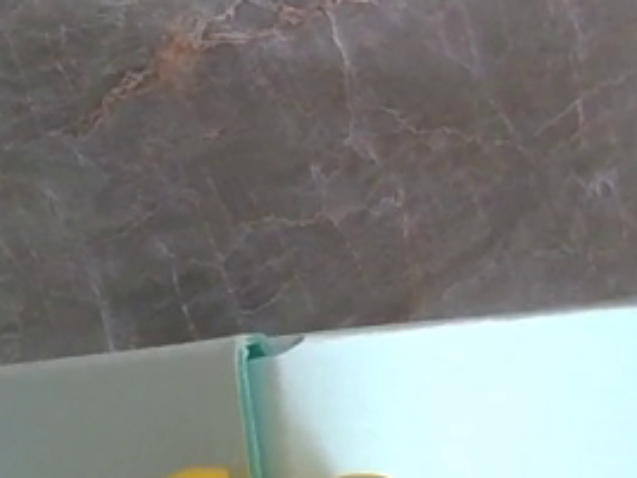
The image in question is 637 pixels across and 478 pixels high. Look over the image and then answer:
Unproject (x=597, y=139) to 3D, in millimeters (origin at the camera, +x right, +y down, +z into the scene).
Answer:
(110, -40, 374)

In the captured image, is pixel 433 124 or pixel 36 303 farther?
pixel 433 124

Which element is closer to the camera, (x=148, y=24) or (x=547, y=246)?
(x=148, y=24)

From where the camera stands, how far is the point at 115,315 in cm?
20.1

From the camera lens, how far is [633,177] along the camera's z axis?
391 millimetres

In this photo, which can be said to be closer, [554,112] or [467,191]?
[467,191]

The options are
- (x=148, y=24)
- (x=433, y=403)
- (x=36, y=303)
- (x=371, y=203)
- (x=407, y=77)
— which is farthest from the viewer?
(x=407, y=77)

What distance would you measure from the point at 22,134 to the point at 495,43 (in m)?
0.193

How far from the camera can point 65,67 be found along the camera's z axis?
0.200 meters

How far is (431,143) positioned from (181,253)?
0.353 feet

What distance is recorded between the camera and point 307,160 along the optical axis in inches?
9.91

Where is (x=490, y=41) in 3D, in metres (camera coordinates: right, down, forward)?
(0.060, -0.070, 0.329)

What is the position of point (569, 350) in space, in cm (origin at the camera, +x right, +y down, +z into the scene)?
(3.5, 1.6, 13.6)

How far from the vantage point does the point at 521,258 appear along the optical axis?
32.0 centimetres

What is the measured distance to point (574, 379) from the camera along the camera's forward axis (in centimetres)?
13.4

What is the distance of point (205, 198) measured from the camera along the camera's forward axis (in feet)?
0.735

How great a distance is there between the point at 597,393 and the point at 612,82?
28.0 cm

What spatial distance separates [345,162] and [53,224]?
0.314 ft

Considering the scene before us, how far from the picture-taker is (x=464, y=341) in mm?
118

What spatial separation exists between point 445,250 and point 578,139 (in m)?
0.104

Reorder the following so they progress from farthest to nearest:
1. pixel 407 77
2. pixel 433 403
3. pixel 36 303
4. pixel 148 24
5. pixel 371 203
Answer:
pixel 407 77 > pixel 371 203 > pixel 148 24 > pixel 36 303 > pixel 433 403

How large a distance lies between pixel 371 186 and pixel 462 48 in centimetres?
7.5

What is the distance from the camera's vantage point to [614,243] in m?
0.369
